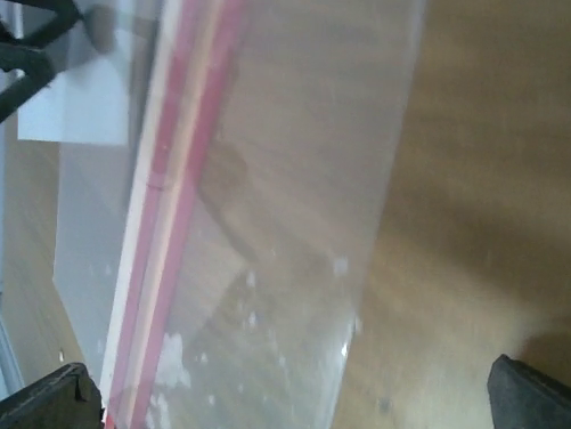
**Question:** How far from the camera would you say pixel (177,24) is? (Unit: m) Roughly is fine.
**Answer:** around 0.16 m

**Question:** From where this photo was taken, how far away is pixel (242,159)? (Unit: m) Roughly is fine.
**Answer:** around 0.16 m

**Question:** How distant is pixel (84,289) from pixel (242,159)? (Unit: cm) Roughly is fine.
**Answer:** around 21 cm

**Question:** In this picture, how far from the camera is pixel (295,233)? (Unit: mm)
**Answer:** around 143 mm

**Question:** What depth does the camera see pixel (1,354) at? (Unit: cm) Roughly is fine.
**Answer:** around 62 cm

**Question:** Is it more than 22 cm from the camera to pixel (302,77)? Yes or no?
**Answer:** no

